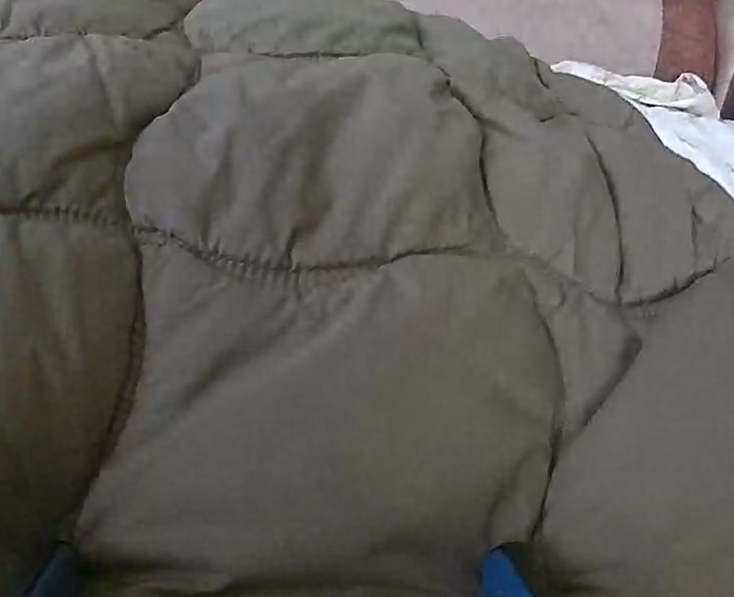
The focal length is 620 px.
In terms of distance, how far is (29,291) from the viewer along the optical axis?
104 millimetres

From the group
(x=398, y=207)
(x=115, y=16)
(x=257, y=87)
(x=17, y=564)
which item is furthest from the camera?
(x=115, y=16)

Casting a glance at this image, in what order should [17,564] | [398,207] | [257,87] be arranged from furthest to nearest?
[257,87], [398,207], [17,564]

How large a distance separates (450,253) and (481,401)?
35mm

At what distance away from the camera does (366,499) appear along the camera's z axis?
106 mm

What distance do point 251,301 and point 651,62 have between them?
618 mm

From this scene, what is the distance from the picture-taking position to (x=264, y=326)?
11.7cm

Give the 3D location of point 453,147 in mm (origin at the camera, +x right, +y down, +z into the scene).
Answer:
(25, -42, 166)

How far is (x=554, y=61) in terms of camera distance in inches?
22.34

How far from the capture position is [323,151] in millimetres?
150

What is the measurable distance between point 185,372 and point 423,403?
0.046m

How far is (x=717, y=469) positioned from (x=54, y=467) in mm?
136

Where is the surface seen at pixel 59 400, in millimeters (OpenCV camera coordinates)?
(-55, 18, 99)

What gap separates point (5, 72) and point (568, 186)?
168 millimetres

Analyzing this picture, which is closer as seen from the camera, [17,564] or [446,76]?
[17,564]

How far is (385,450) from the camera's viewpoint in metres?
0.111

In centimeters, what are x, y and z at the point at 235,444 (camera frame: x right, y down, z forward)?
(-2.4, 2.6, 10.6)

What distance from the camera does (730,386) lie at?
0.133 m

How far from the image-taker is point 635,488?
0.115 m

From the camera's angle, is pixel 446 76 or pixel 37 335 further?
pixel 446 76

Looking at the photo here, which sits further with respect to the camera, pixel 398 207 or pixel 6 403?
pixel 398 207

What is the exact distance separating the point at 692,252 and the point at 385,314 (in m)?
0.114

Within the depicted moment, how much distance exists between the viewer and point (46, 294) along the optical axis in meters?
0.105
